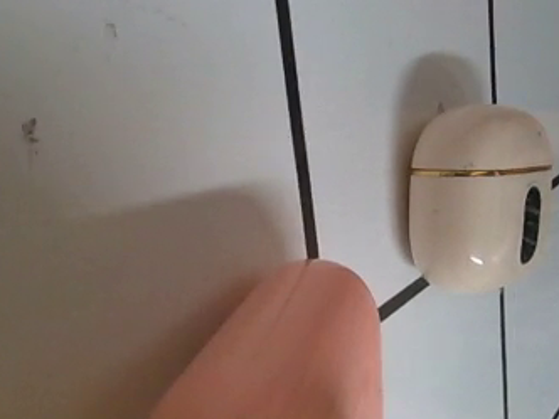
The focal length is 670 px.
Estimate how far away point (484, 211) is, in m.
0.147
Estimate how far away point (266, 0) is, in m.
0.116
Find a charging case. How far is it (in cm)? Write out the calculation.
Position in the image: (484, 159)
Endpoints: (480, 105), (480, 290)
Size in the image = 290 − 105 = 185 px
Real size ≈ 4.3 cm
Distance from the camera = focal length × real size / size in the image = 670 × 4.3 / 185 = 15.6 cm
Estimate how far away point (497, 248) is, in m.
0.152
